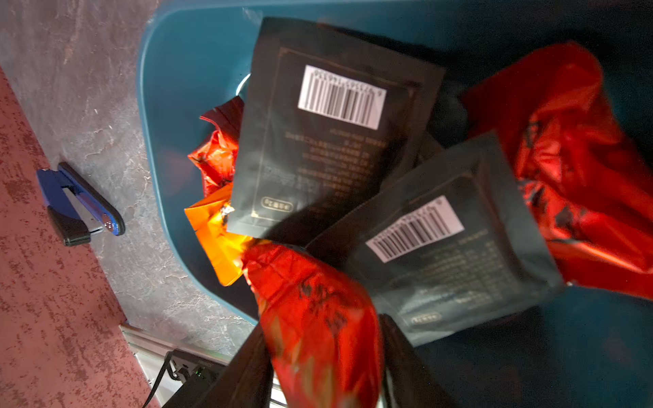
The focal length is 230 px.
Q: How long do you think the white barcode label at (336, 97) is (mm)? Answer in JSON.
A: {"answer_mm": 37}
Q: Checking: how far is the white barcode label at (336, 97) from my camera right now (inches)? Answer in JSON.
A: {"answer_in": 4.0}
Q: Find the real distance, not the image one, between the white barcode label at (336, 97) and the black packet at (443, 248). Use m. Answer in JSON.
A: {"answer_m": 0.076}
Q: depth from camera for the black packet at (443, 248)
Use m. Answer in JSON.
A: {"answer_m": 0.096}
